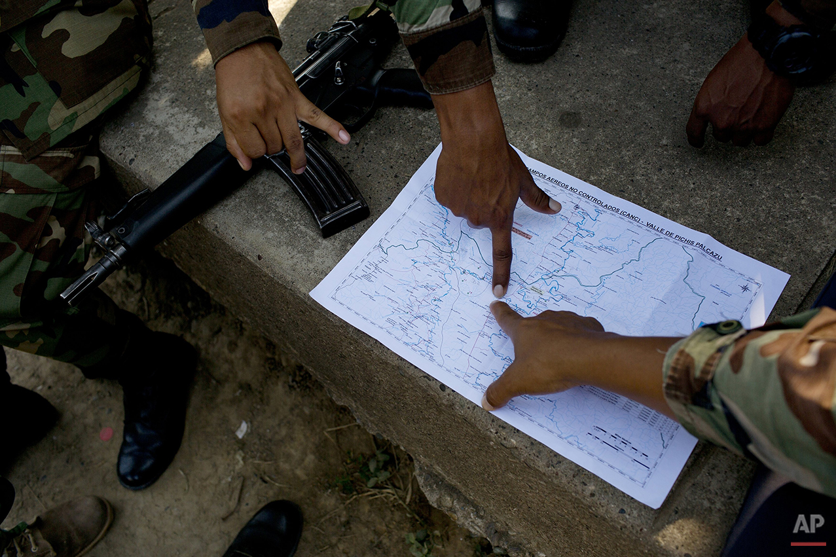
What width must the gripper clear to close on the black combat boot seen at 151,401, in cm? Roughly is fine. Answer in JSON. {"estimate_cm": 9}
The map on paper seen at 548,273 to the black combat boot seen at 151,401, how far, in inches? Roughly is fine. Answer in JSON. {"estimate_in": 25}
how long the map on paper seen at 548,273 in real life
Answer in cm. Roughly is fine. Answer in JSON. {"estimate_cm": 43}
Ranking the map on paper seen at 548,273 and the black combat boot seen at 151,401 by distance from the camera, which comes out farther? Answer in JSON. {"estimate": "black combat boot"}
